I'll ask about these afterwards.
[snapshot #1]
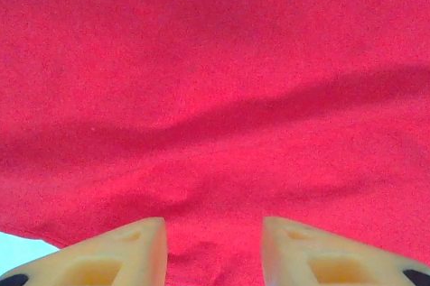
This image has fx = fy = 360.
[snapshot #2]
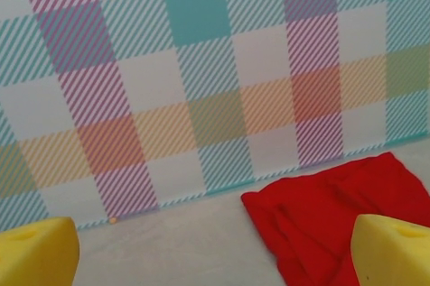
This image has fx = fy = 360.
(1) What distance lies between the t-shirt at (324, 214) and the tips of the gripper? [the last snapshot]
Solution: about 44.1cm
